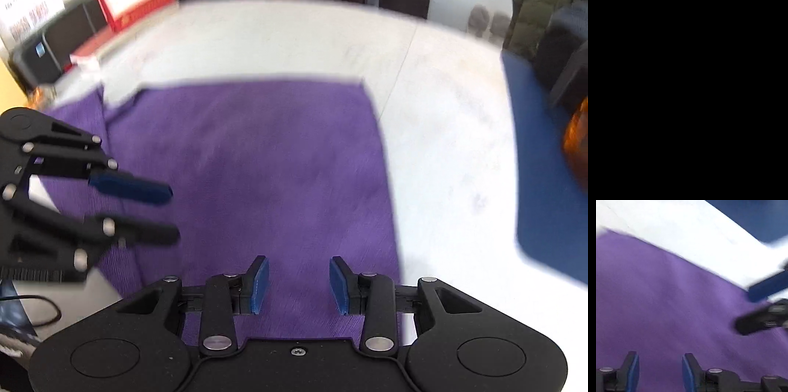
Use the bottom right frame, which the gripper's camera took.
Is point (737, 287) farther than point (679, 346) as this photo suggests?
Yes

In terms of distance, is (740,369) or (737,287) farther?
(737,287)

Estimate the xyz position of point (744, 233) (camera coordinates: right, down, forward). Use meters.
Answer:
(0.079, -0.094, 0.370)

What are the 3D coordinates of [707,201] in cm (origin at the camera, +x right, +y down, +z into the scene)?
(2.9, -16.0, 41.5)

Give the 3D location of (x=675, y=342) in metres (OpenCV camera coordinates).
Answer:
(-0.014, 0.041, 0.225)

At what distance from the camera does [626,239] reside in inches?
11.94

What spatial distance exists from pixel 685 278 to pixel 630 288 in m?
0.063

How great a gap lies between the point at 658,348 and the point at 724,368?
6.0 cm

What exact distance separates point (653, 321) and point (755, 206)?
319mm

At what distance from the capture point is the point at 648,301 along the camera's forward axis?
248 millimetres

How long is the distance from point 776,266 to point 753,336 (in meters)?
0.128

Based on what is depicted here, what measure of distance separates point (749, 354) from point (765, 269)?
5.29 inches

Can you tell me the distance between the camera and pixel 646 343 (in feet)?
0.715

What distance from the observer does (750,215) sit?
1.351 ft

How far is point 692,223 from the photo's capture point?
0.361 m

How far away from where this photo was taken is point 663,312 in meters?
0.245

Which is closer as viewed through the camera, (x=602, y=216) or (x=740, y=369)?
(x=740, y=369)

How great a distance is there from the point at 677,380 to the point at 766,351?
0.094 meters

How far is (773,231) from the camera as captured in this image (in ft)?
1.288

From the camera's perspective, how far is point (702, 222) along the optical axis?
1.204 feet

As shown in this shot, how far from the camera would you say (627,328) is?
0.224 meters

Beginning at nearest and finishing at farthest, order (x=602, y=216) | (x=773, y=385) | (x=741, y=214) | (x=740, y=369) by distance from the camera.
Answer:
(x=773, y=385) < (x=740, y=369) < (x=602, y=216) < (x=741, y=214)

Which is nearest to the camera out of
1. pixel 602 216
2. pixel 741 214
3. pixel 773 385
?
pixel 773 385
